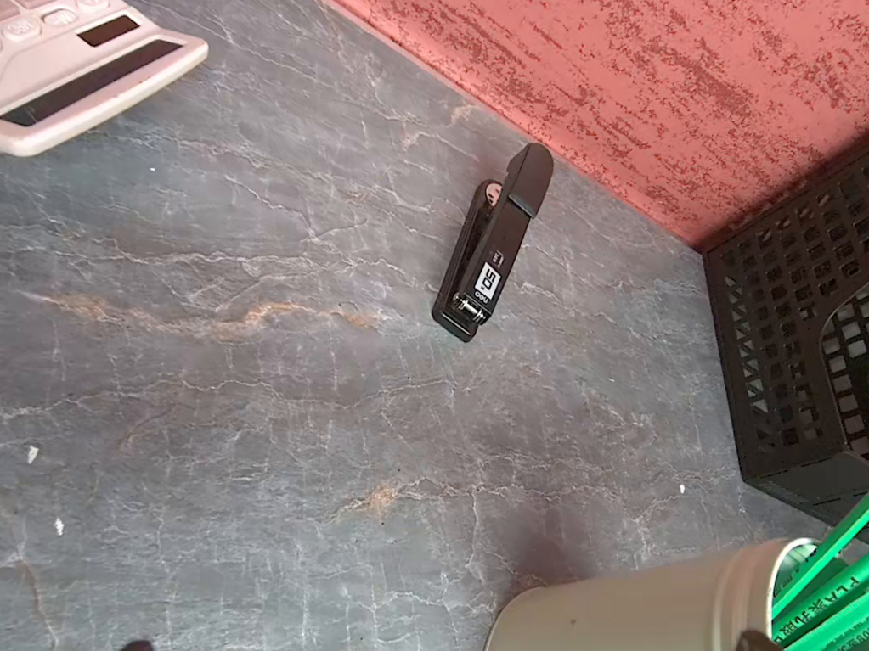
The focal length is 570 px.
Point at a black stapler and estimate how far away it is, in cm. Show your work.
Position in the image: (505, 204)
Edges: (449, 330), (532, 143)
Size in the image = √((532 − 449)² + (330 − 143)²) = 205 px
Real size ≈ 14.6 cm
Distance from the camera = focal length × real size ÷ size in the image = 570 × 14.6 ÷ 205 = 40.6 cm
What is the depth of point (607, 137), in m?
0.572
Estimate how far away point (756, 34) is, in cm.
47.8
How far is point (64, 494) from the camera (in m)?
0.227
